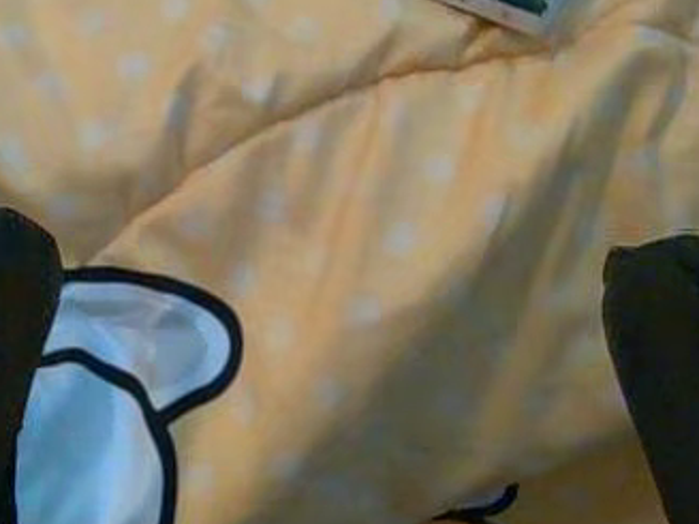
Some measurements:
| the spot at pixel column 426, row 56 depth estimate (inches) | 11.7 |
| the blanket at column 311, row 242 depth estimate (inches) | 11.6 |
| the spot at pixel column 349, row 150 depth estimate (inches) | 11.6 |
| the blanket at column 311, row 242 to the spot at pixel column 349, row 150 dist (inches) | 1.3 |
